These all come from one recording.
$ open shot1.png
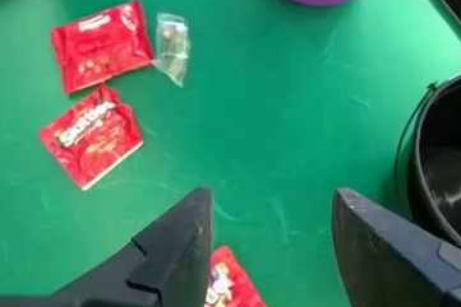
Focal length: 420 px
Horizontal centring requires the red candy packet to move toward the right.
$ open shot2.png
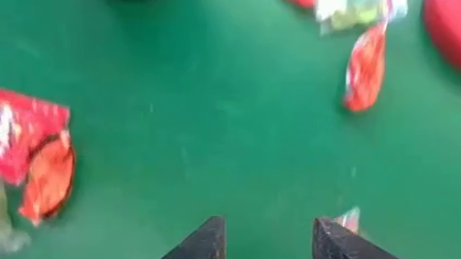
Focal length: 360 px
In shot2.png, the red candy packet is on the right.
